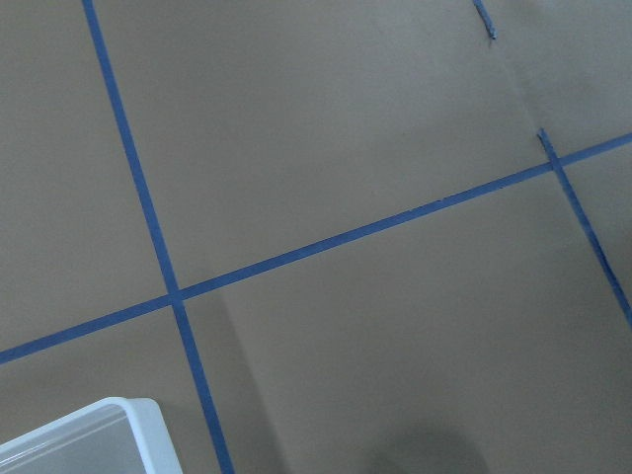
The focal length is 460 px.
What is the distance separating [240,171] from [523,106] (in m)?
0.308

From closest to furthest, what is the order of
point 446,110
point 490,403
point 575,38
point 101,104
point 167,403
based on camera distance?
point 167,403 → point 490,403 → point 101,104 → point 446,110 → point 575,38

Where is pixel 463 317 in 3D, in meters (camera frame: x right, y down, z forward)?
(0.138, 0.073, 0.431)

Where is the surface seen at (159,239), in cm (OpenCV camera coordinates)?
(-14.3, 0.0, 41.9)

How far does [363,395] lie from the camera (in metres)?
0.406

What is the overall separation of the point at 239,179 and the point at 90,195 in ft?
0.447

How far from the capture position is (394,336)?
420 millimetres

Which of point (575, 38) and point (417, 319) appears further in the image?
point (575, 38)

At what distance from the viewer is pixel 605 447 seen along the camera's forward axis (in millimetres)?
416

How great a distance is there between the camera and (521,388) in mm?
421

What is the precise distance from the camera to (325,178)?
44.9 cm

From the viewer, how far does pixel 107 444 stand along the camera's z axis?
14.73 inches

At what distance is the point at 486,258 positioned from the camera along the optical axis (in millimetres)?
446

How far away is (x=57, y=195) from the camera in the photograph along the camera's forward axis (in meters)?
0.419

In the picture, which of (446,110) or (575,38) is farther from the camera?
(575,38)

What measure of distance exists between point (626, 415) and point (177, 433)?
16.02 inches

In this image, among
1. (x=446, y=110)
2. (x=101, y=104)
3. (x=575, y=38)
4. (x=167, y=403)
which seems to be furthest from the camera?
(x=575, y=38)

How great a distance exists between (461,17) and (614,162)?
22.7cm

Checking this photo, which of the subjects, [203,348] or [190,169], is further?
[190,169]

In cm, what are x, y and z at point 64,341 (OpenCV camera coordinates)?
(-21.5, 8.7, 39.1)

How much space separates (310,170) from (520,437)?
0.312 metres

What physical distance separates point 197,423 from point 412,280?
227mm

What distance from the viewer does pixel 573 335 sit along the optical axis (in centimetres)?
43.7
